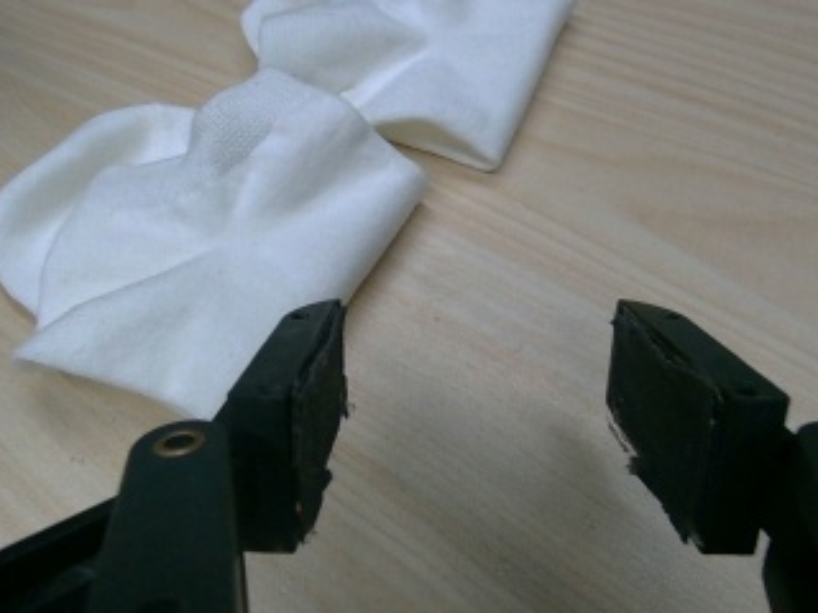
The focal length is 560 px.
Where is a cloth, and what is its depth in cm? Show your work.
Location: (190, 223)
Edge pixels: (36, 361), (341, 101)
Size in pixels = sqrt((341 - 36)^2 + (361 - 101)^2) = 401 px
Physical size ≈ 8.9 cm
Depth = focal length * physical size / size in pixels = 560 * 8.9 / 401 = 12.4 cm
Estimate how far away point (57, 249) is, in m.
0.136
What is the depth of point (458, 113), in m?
0.150
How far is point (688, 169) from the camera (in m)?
0.156
